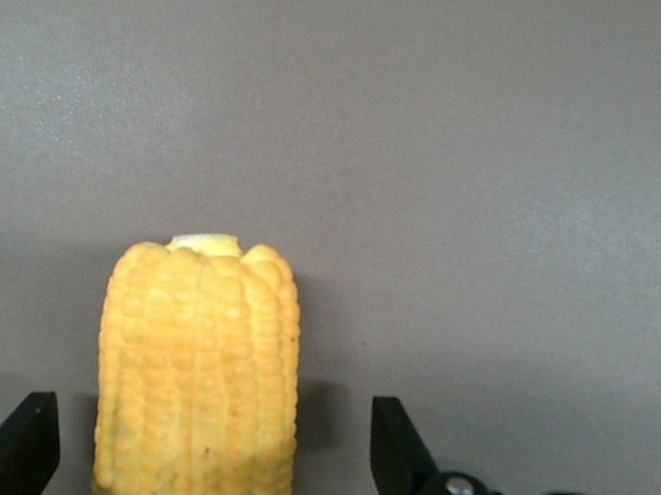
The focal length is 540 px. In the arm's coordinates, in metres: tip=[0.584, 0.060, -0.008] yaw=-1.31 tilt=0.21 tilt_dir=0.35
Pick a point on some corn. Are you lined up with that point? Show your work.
Corn: pixel (200, 330)
Going straight down, the gripper lands at: (219, 408)
Gap right in the picture ≈ 0.000 m
Gap up in the picture ≈ 0.029 m
Picture right, in the arm's axes = (cos(yaw), sin(yaw)) = (cos(-1.31), sin(-1.31)) = (0.258, -0.966)
Picture up, in the arm's axes = (-sin(yaw), cos(yaw)) = (0.966, 0.258)
Move = gap right · picture right + gap up · picture up = 0.000 · (0.258, -0.966) + 0.029 · (0.966, 0.258) = (0.028, 0.007) m
Target = tip + move = (0.584, 0.060) + (0.028, 0.007) = (0.612, 0.067) m
Length of the move = √(0.028² + 0.007²) = 0.029 m
Lined up (within 0.02 m)? 0.029 ≥ 0.02, so no
